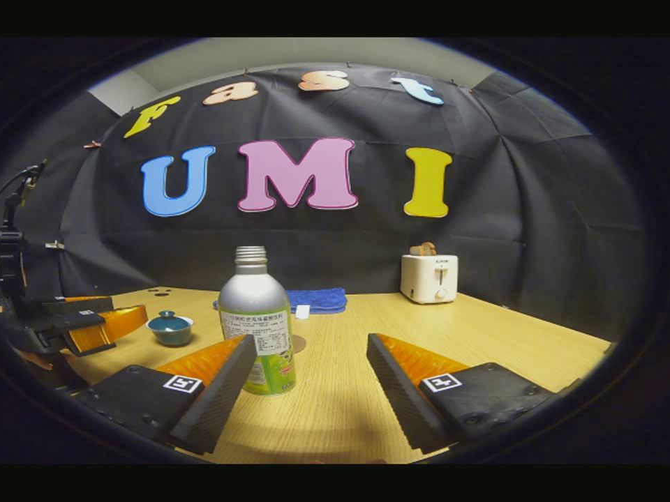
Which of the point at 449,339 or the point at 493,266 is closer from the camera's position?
the point at 449,339

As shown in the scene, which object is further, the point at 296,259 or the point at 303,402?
the point at 296,259

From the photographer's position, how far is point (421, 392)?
7.3 centimetres

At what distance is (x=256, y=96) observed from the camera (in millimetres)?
572

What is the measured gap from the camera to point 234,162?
1.977ft

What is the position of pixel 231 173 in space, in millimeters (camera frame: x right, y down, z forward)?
(-321, -284, 609)

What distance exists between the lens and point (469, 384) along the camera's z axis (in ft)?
0.211

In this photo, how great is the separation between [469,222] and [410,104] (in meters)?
0.517

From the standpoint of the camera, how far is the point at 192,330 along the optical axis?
0.343 meters

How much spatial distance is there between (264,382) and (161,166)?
798 millimetres

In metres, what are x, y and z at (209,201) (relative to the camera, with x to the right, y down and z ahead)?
(-0.398, -0.186, 0.613)

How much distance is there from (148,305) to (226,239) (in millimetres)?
354

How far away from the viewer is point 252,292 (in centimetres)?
16.1

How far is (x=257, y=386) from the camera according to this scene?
172 millimetres

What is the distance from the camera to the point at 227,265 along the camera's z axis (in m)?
0.684

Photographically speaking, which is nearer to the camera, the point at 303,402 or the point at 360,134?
the point at 303,402

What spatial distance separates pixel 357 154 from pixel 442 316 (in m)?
0.560

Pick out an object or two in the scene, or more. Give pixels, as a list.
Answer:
- water bottle (258,323)
